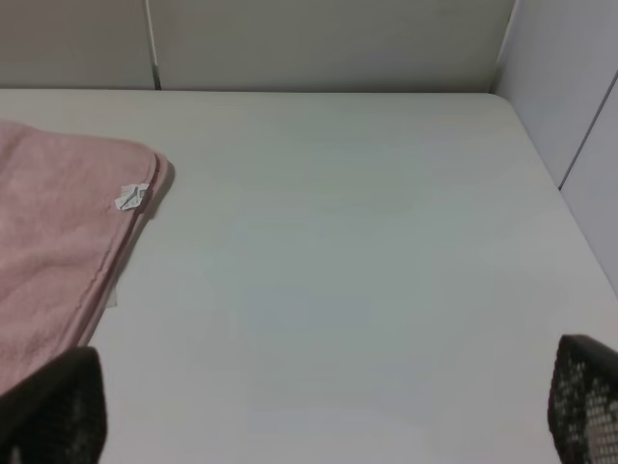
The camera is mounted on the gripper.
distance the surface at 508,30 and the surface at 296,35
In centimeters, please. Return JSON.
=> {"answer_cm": 25.3}
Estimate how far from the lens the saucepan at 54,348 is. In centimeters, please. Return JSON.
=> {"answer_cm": null}
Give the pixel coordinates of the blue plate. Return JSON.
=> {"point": null}
